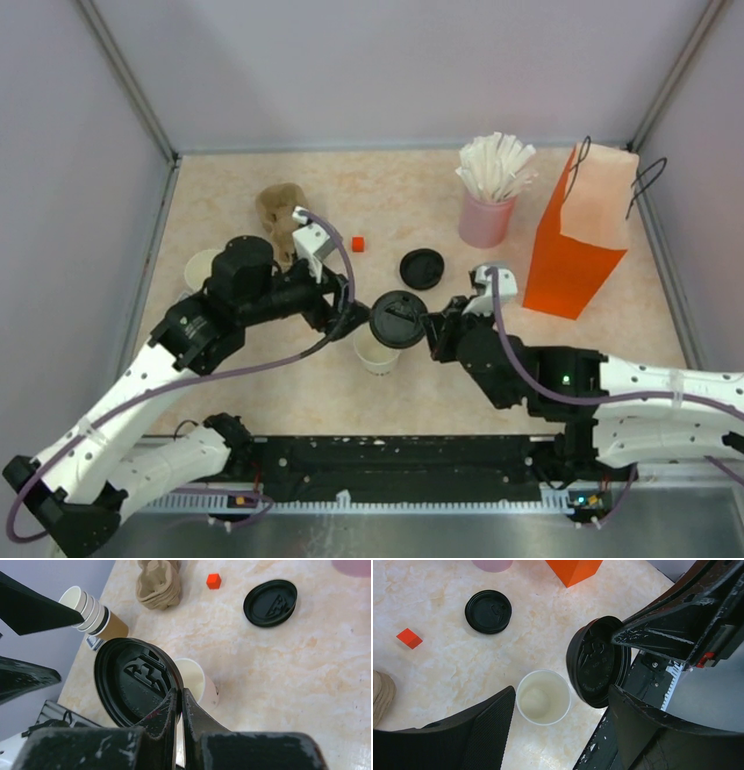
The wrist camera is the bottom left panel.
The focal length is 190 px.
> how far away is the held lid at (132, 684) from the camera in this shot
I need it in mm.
Around 176 mm.
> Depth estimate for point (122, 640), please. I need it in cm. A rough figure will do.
Around 16 cm.
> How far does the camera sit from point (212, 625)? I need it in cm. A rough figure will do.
Around 43 cm.
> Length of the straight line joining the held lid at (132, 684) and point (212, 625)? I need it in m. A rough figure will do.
Around 0.30 m.
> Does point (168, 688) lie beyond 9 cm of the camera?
Yes.
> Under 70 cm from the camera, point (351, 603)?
Yes.
